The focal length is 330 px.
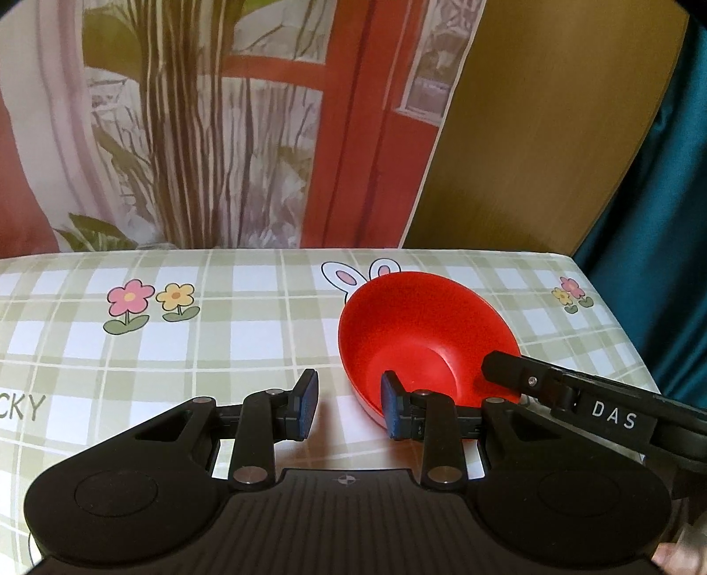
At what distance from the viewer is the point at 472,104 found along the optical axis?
0.248 metres

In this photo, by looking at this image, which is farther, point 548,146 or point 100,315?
point 548,146

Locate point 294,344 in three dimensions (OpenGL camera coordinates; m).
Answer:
(-0.037, -0.031, -0.223)

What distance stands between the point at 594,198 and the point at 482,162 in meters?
0.202

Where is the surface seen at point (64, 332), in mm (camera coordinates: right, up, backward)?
(-214, -25, -179)

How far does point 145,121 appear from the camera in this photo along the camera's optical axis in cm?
19.4

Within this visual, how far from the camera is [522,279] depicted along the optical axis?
13.17 inches

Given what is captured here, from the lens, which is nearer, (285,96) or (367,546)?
(367,546)

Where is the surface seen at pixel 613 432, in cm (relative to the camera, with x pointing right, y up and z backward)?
(10.2, -5.1, -8.9)

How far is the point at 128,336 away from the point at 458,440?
219 millimetres

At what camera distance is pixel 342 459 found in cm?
17.6

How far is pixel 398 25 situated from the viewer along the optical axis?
0.584 ft

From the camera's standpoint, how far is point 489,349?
0.651ft

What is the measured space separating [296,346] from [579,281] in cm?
37.8

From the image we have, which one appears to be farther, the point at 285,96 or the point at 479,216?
the point at 479,216

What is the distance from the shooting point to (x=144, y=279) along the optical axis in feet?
0.763

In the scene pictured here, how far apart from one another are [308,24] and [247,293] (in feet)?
0.677

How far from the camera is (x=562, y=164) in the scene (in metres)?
0.310

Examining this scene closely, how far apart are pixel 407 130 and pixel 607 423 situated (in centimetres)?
25.3

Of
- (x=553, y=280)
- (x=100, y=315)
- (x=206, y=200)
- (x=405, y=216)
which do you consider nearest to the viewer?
(x=100, y=315)

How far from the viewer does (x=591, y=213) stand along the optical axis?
36.4 cm

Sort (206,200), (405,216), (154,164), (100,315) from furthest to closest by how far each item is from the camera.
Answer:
(405,216)
(206,200)
(154,164)
(100,315)

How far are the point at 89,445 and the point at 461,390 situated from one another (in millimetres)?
239
